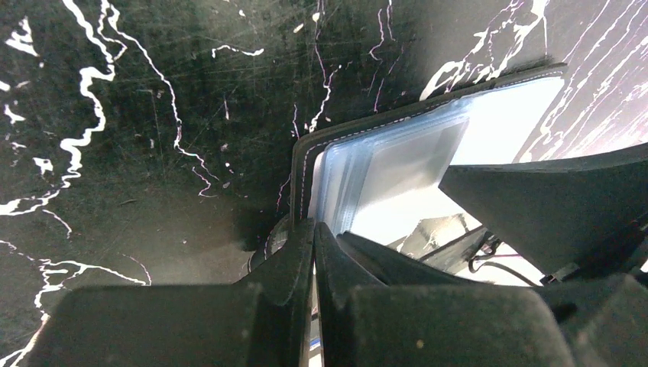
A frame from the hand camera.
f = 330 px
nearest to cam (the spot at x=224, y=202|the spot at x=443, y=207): the spot at x=224, y=202
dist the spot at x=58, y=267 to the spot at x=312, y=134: 9.0 cm
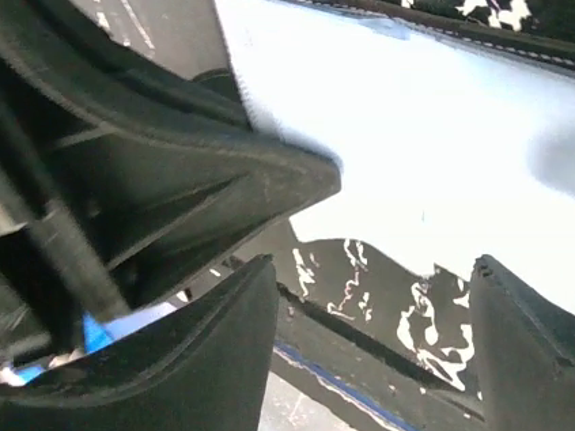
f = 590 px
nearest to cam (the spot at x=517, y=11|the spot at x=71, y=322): the spot at x=517, y=11
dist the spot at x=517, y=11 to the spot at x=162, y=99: 10.0 cm
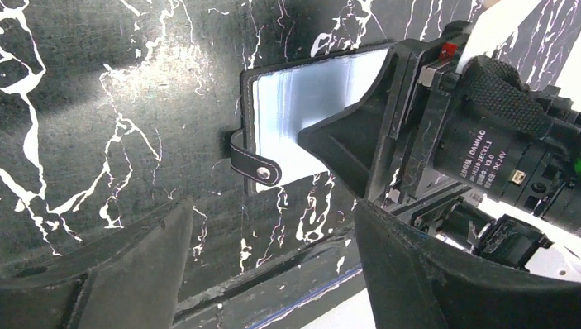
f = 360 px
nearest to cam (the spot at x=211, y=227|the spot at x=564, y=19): the spot at x=211, y=227
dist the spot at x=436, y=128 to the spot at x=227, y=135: 13.7 cm
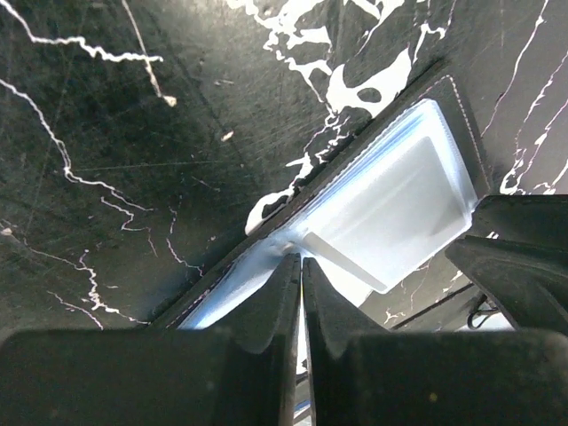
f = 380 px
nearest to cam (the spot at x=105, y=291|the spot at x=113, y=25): the spot at x=113, y=25
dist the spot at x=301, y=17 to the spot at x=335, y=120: 3.3 cm
